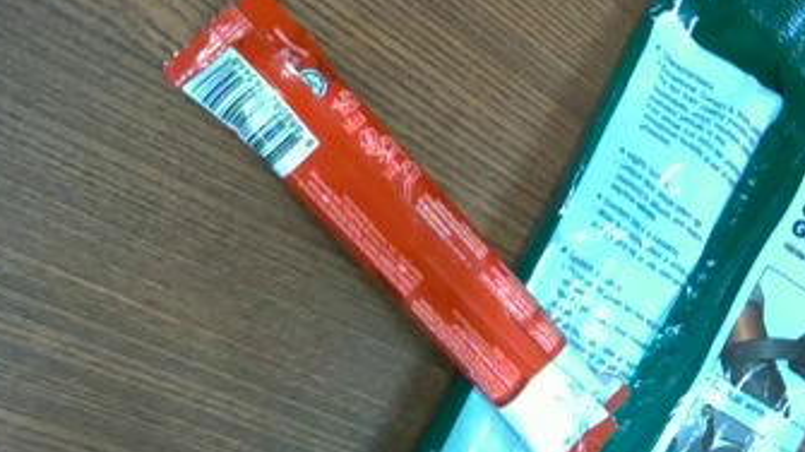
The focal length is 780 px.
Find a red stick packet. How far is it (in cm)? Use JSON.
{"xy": [255, 70], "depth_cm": 19.3}
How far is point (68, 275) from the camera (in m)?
0.186
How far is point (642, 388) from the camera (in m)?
0.234
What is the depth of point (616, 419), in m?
0.232
